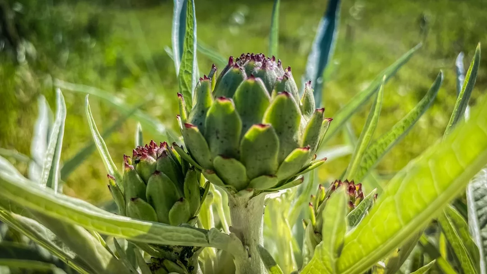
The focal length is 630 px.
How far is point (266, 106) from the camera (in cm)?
29.6
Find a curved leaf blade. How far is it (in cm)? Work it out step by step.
Position in the image: (397, 131)
Opposite edges: (354, 179), (443, 74)
Size in the image = √((443 - 354)² + (179 - 74)²) = 138 px
Real size ≈ 8.5 cm
Distance = focal length × real size / size in the image = 630 × 8.5 / 138 = 38.8 cm
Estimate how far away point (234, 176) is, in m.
0.300
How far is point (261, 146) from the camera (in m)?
0.293
